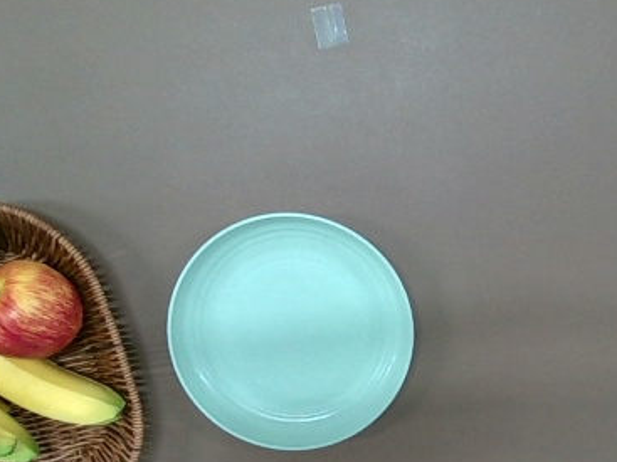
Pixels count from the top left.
the plate at [290, 315] how wide 198 millimeters
How far apart are the plate at [290, 315] and the red apple at [24, 311] in real space, point to point? 196 millimeters
Along the viewing direction, how far away is the red apple? 464 millimeters
